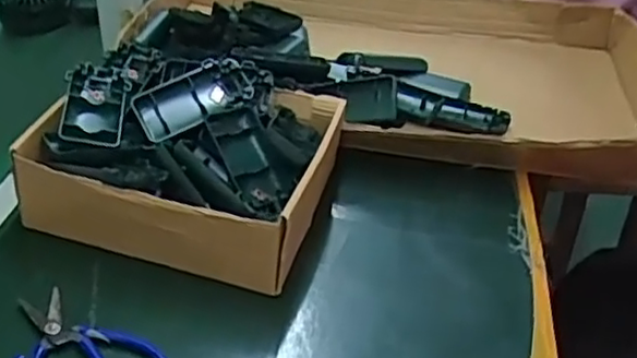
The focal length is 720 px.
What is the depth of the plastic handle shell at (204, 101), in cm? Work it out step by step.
Endpoints: (139, 123), (259, 71)
Real size ≈ 10.7 cm
Size in the image = √((259 − 139)² + (123 − 71)²) = 131 px
Depth = focal length × real size / size in the image = 720 × 10.7 / 131 = 58.8 cm
